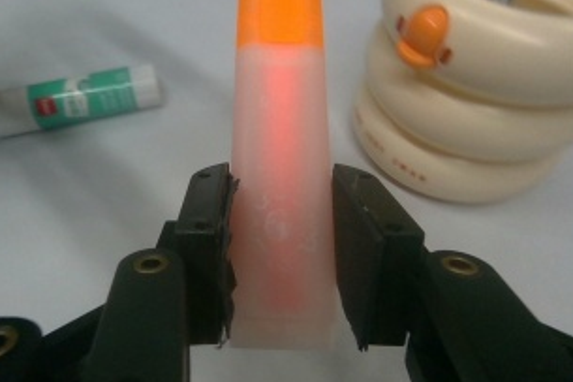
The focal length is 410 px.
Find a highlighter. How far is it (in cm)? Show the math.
Location: (280, 221)
Edges: (231, 153), (327, 151)
Apparent span = sqrt((327 - 231)^2 + (153 - 151)^2) = 96 px
True span: about 2.1 cm
Depth = focal length * true span / apparent span = 410 * 2.1 / 96 = 9.0 cm
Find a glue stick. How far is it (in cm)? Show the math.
Location: (62, 102)
Edges: (66, 80), (74, 122)
Apparent span = sqrt((74 - 66)^2 + (122 - 80)^2) = 43 px
True span: about 2.4 cm
Depth = focal length * true span / apparent span = 410 * 2.4 / 43 = 22.9 cm
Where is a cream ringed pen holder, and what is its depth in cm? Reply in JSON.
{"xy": [493, 76], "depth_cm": 13.9}
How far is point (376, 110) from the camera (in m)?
0.20
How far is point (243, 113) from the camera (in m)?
0.09
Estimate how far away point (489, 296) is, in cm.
6.1
